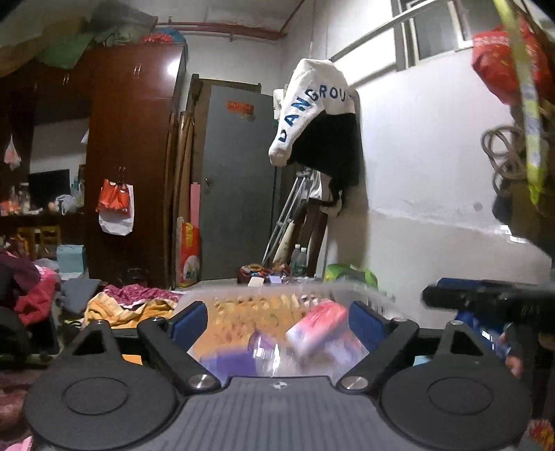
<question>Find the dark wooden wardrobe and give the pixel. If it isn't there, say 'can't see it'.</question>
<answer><135, 156></answer>
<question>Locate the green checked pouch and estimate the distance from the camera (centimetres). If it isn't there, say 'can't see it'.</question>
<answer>can't see it</answer>
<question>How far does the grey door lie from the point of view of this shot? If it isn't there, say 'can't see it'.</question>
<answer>252 cm.</answer>
